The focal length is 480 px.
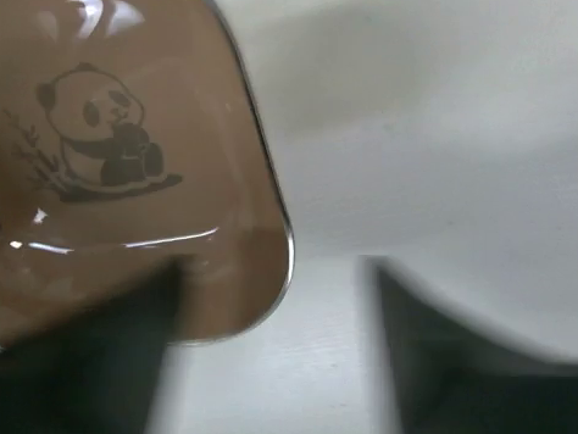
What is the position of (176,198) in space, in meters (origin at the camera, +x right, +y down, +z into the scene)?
(-0.042, -0.007, 0.180)

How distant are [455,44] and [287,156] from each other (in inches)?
4.39

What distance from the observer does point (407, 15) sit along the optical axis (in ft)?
0.822

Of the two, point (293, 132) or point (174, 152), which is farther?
point (293, 132)

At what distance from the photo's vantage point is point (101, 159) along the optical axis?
17.8 centimetres

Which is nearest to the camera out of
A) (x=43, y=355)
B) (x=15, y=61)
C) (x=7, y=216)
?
(x=43, y=355)

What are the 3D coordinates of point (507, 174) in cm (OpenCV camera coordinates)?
(11.5, -2.2, 25.0)

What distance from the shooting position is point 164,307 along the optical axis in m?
0.111

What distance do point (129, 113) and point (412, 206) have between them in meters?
0.164

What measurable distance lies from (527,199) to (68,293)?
0.224 m

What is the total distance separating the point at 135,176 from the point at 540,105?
0.198 m

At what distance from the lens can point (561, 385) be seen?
40 mm

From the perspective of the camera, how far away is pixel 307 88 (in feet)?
0.906

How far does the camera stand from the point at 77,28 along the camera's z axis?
157 millimetres

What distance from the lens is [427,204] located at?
0.874 feet

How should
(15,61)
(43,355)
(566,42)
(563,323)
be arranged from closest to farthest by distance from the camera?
(43,355) < (15,61) < (566,42) < (563,323)

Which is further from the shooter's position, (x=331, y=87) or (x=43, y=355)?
(x=331, y=87)

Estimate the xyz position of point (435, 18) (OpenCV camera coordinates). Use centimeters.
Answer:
(7.7, -10.4, 24.7)

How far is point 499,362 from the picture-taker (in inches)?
2.73

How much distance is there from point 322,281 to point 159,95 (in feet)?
0.550

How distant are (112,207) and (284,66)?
0.141 meters

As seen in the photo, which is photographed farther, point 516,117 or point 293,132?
point 293,132

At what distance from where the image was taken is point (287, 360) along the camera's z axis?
315 millimetres
